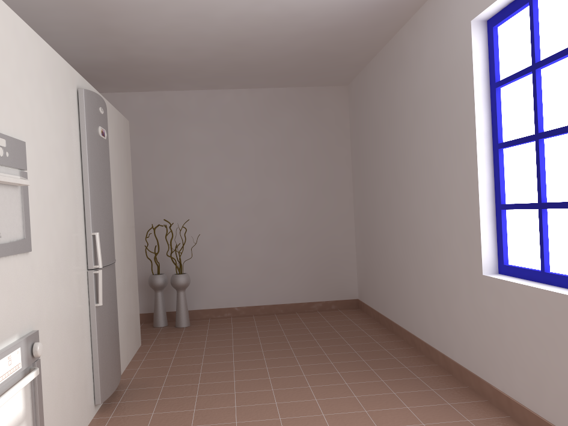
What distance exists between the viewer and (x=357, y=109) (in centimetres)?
561

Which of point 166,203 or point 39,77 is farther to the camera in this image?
point 166,203

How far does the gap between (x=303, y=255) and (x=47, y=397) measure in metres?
3.86

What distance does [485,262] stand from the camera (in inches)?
119

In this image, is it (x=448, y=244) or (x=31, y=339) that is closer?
(x=31, y=339)

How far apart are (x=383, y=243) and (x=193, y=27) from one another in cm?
249

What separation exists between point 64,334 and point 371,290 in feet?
11.4

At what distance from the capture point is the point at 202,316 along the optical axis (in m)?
5.81

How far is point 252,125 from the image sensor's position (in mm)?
5888

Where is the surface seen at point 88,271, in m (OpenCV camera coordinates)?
(-1.13, 0.34, 3.06)

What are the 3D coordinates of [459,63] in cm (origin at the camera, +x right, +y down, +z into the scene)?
(104, -89, 319)

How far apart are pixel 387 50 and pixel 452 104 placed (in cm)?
141

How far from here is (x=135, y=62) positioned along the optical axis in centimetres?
466

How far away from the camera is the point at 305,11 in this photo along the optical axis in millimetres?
3704

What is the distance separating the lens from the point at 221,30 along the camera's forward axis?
398cm

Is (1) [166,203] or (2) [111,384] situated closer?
(2) [111,384]

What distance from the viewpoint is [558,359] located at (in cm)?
236

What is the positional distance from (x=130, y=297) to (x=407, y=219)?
2328 mm

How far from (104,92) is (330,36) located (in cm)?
272

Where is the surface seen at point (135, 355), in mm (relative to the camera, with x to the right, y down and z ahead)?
(-1227, 1177, 4376)

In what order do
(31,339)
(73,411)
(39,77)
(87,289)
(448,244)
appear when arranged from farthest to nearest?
(448,244)
(87,289)
(73,411)
(39,77)
(31,339)

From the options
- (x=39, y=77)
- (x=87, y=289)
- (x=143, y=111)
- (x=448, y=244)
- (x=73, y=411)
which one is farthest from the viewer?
(x=143, y=111)

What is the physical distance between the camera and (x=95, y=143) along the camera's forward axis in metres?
3.20
